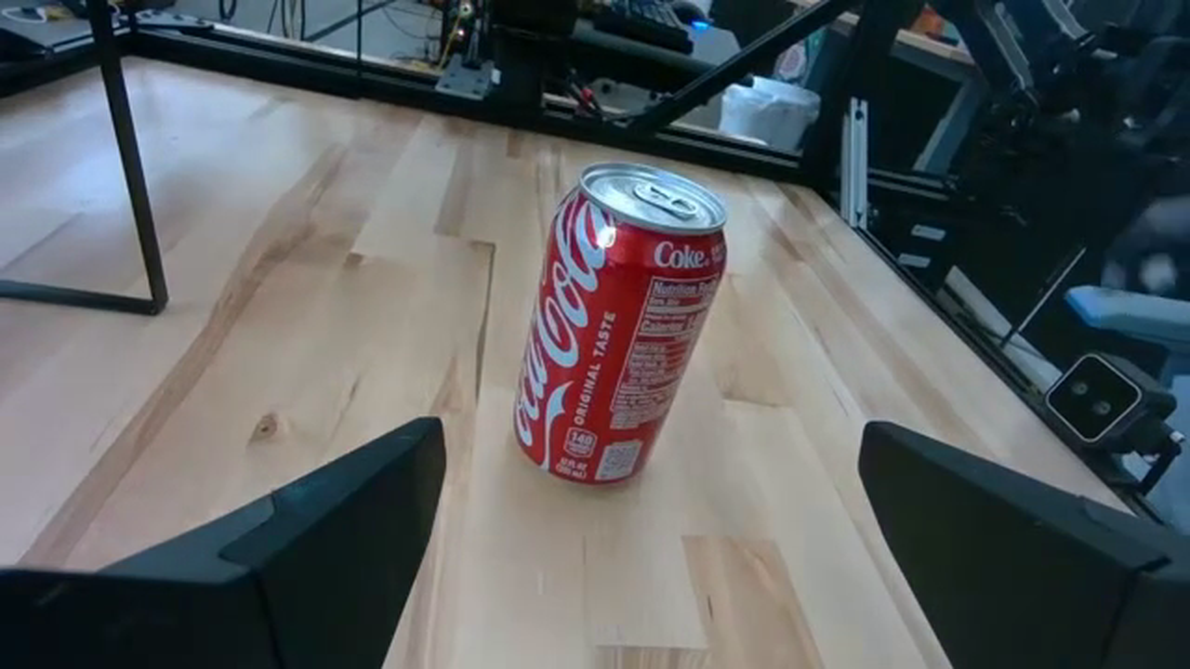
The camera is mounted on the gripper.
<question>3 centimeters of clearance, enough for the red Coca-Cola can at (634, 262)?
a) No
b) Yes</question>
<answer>a</answer>
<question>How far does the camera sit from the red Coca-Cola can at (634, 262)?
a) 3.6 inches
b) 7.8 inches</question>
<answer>b</answer>
